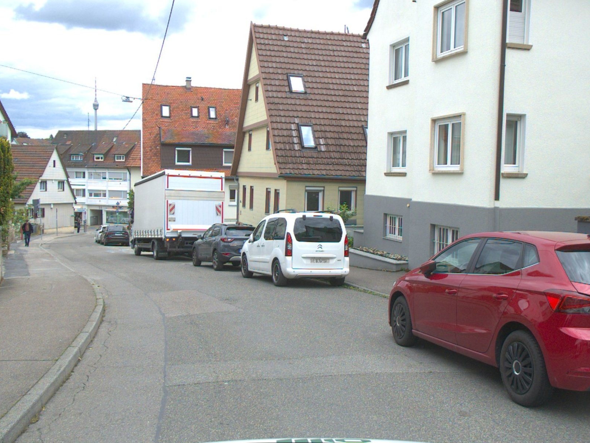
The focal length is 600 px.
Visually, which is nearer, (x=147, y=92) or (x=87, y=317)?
(x=87, y=317)

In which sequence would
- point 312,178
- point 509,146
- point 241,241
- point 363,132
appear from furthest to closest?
point 363,132
point 312,178
point 241,241
point 509,146

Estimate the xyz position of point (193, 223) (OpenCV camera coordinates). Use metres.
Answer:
(-4.21, 0.08, 24.57)

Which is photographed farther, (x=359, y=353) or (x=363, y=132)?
(x=363, y=132)

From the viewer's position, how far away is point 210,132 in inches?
1846

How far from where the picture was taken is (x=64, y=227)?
241 ft

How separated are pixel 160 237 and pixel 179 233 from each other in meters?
1.17

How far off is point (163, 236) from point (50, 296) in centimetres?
1258

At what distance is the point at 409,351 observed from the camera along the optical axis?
7.34 meters

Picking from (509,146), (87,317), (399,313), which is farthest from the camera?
(509,146)

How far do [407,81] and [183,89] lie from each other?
3235 cm

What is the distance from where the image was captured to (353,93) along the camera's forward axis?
92.3ft

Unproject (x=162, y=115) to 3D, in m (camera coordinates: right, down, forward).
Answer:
(-10.45, -7.97, 46.89)

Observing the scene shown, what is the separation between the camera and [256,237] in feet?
54.4

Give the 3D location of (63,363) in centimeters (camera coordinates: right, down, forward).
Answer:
(-243, 141, 624)

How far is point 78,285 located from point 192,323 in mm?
6581

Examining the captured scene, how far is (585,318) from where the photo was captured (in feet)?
15.3

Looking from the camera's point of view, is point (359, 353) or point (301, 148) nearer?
point (359, 353)

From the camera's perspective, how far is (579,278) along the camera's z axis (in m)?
4.68

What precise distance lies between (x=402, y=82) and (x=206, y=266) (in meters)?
9.71

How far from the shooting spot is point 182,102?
48.3 m

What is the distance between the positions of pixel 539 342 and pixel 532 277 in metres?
0.58

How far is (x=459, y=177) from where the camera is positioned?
15.1 m
